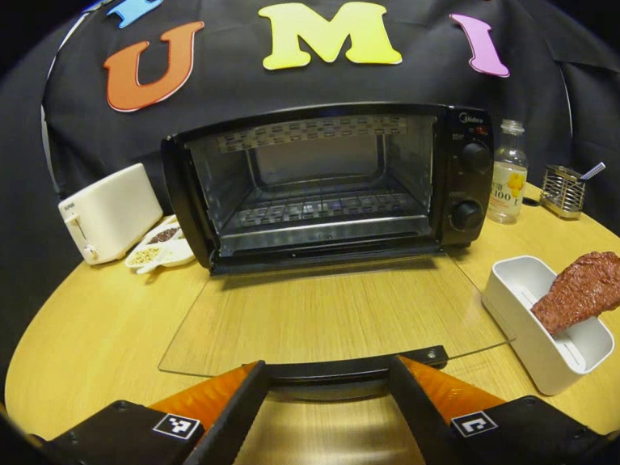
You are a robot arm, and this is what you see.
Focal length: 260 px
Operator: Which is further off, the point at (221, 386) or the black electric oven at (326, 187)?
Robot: The black electric oven at (326, 187).
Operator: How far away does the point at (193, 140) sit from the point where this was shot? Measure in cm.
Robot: ~22 cm.
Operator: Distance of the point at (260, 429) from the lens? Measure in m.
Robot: ~0.13 m.
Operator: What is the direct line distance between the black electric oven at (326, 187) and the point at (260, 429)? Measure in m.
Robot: ~0.40 m.
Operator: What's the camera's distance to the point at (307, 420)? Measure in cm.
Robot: ~13 cm.
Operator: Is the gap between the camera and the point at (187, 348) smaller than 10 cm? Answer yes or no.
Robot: No.
